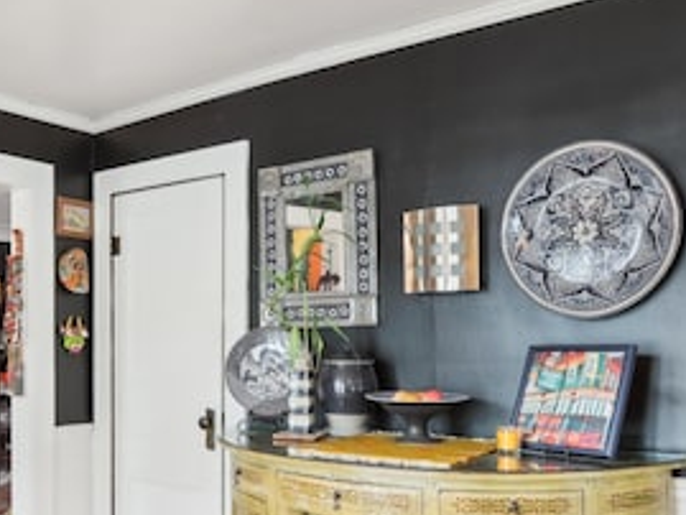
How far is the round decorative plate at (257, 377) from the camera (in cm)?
310.0
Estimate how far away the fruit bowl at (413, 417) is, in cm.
255.5
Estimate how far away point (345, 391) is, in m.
2.730
